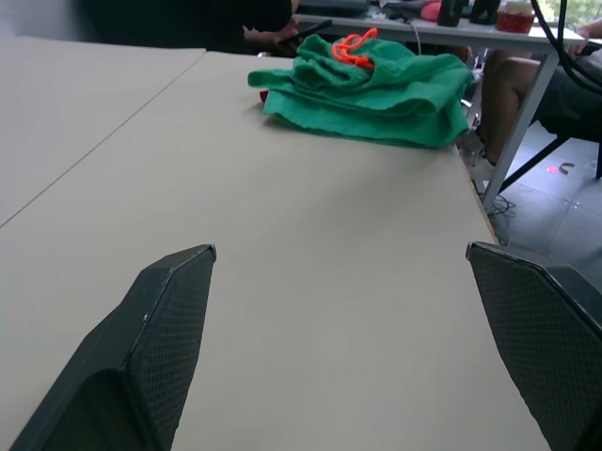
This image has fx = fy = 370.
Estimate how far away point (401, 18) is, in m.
1.01
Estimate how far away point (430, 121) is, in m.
0.42
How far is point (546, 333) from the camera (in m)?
0.07
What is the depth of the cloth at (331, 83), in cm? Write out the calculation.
Real size ~ 25.3 cm
Endpoints: (252, 72), (459, 102)
Size in the image = sqrt((459 - 252)**2 + (102 - 72)**2) = 209 px
Distance from the camera = focal length * real size / size in the image = 370 * 25.3 / 209 = 44.8 cm
